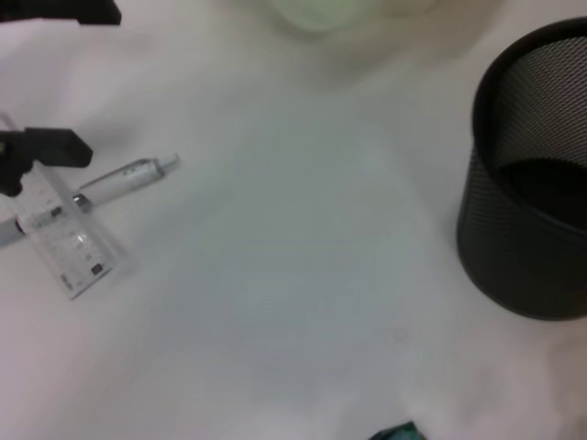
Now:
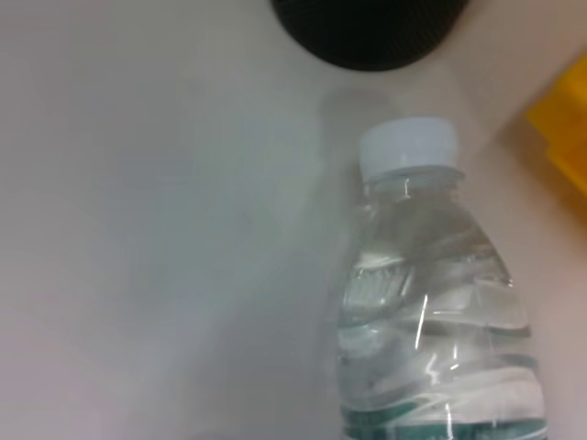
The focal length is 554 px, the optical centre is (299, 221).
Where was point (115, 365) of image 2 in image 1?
out of view
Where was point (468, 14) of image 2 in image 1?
out of view
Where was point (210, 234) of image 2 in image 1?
out of view
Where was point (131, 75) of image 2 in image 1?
[347, 325]
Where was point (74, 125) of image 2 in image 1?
[304, 366]
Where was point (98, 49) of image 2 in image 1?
[322, 304]
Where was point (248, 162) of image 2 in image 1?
[444, 403]
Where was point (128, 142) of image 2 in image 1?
[345, 382]
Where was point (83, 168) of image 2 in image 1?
[311, 403]
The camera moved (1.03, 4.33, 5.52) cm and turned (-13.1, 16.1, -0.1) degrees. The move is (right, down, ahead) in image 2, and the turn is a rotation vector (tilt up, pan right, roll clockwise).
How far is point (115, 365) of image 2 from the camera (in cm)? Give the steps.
Same point in image 1: out of view, so can't triangulate
Depth by eye ~ 19.1 cm
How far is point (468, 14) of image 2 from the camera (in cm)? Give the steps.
Same point in image 1: out of view, so can't triangulate
Depth by eye ~ 22.6 cm
